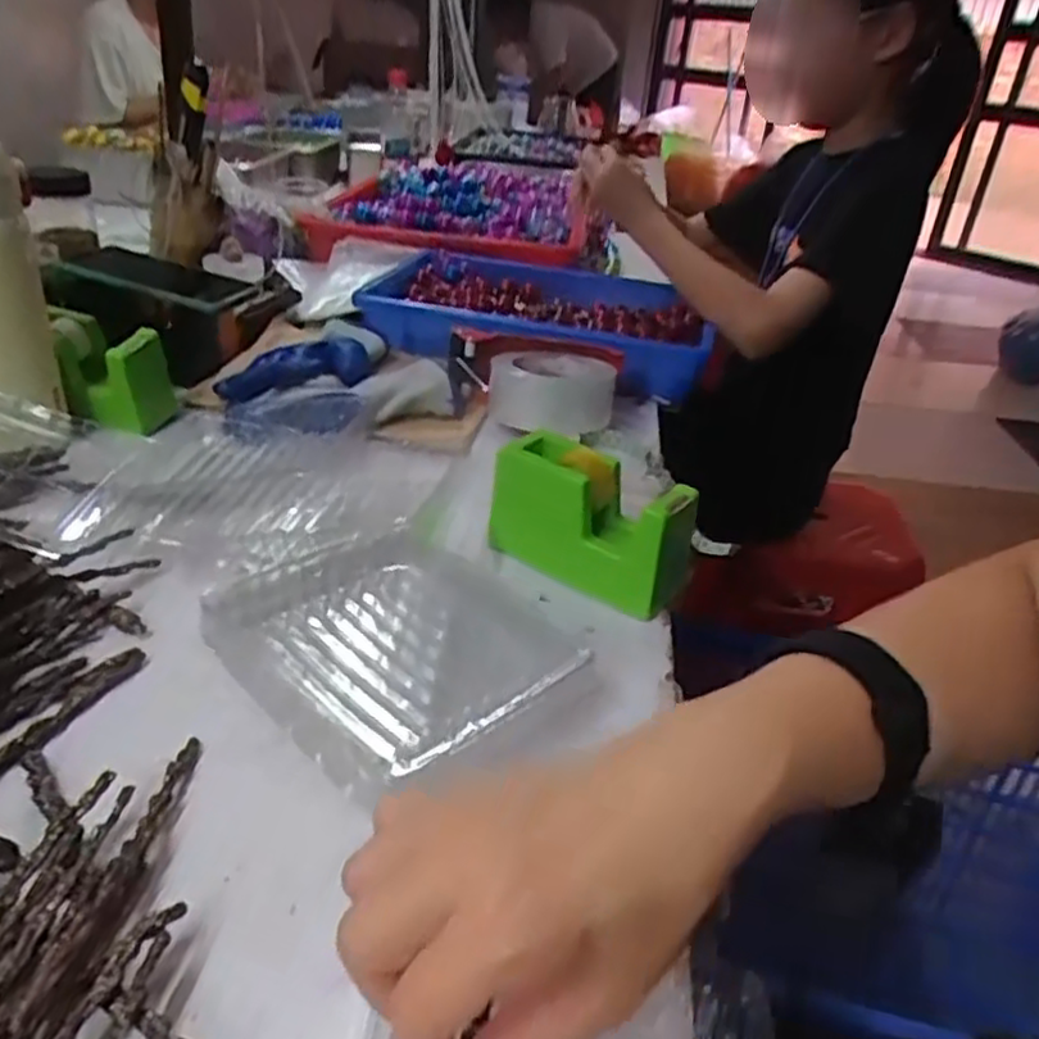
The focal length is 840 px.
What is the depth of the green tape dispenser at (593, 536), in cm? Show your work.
Edges: (492, 484), (689, 563)
True size ≈ 13.9 cm
Size in pixels = √((689 - 492)² + (563 - 484)²) = 212 px
Depth = focal length × true size / size in pixels = 840 × 13.9 / 212 = 55.1 cm
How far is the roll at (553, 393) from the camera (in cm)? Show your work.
Edges: (488, 392), (614, 392)
True size ≈ 11.3 cm
Size in pixels = 614 - 488 = 126 px
Depth = focal length × true size / size in pixels = 840 × 11.3 / 126 = 75.3 cm
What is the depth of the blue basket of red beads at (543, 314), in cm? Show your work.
Edges: (365, 286), (711, 354)
True size ≈ 39.0 cm
Size in pixels = √((711 - 365)² + (354 - 286)²) = 353 px
Depth = focal length × true size / size in pixels = 840 × 39.0 / 353 = 92.8 cm
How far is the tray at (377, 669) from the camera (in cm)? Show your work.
Edges: (203, 601), (596, 684)
True size ≈ 22.5 cm
Size in pixels = √((596 - 203)² + (684 - 601)²) = 402 px
Depth = focal length × true size / size in pixels = 840 × 22.5 / 402 = 47.0 cm
